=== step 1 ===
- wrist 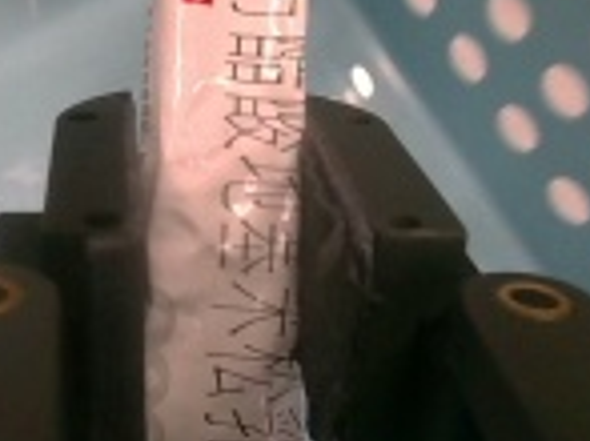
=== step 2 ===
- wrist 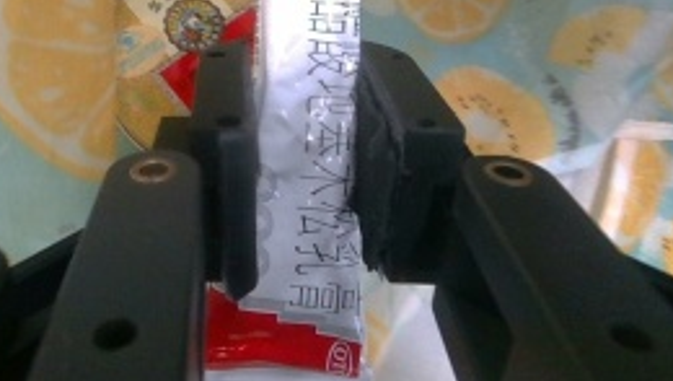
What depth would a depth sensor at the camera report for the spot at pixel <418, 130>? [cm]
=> around 8.2 cm
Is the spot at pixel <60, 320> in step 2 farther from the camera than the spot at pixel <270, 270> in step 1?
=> no
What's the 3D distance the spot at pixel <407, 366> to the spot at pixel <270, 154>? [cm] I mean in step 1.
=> around 2.7 cm
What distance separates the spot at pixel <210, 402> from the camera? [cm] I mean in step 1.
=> around 9.0 cm
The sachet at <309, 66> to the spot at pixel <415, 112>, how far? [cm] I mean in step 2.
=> around 2.0 cm
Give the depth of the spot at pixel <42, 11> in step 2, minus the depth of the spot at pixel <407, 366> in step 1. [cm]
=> 7.5 cm
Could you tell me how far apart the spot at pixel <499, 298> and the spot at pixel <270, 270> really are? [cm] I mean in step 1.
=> around 2.4 cm
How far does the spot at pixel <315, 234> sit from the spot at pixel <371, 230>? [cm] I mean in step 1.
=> around 1.2 cm
